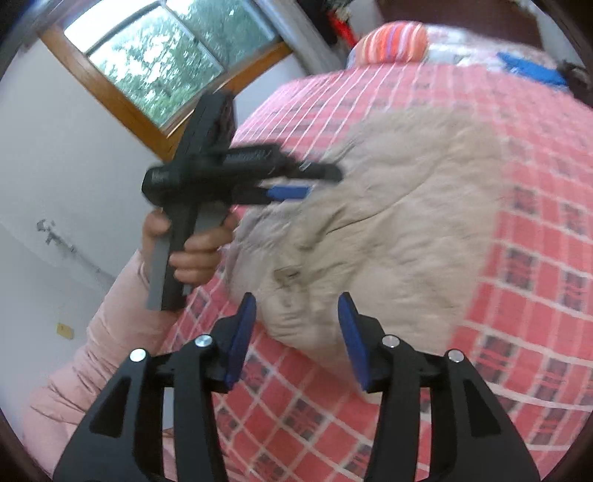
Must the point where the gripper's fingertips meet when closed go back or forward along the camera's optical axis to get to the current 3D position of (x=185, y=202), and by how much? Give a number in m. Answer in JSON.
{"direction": "forward", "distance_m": 0.044}

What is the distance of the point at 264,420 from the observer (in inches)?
8.60

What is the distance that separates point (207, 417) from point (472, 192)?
330 mm

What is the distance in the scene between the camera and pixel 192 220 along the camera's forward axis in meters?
0.182

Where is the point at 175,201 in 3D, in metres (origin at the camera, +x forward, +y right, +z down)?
(0.169, -0.104, -0.036)

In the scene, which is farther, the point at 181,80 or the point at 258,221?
the point at 181,80

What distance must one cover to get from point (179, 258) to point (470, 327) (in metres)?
0.286

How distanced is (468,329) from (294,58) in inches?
81.60

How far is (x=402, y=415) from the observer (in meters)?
0.044

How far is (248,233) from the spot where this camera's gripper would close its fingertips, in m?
0.184

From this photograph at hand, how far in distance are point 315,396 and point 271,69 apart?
75.26 inches

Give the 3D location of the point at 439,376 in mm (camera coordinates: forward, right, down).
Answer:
(62, 52, 50)

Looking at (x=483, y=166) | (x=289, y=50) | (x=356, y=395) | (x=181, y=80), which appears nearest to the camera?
(x=356, y=395)

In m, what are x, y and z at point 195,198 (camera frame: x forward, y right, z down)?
(0.171, -0.085, -0.037)

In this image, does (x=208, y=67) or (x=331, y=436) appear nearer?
(x=331, y=436)

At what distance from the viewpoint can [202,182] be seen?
157mm

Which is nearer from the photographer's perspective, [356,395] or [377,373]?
[377,373]

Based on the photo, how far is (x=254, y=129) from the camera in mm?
667

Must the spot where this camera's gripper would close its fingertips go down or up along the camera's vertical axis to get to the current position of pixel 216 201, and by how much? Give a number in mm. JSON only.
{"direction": "up", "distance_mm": 73}

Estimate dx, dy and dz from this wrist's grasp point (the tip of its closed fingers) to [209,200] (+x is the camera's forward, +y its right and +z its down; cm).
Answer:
(5.0, -7.7, -7.3)

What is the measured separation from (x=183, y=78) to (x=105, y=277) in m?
1.439

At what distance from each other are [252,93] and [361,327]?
1.717 meters

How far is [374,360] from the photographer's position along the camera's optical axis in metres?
0.072

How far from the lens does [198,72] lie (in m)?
1.112

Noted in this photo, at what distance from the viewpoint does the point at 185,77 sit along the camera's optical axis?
1.078 m

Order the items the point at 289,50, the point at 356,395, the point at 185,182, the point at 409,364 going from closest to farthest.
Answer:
the point at 409,364
the point at 185,182
the point at 356,395
the point at 289,50

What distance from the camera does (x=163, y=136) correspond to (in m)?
1.111
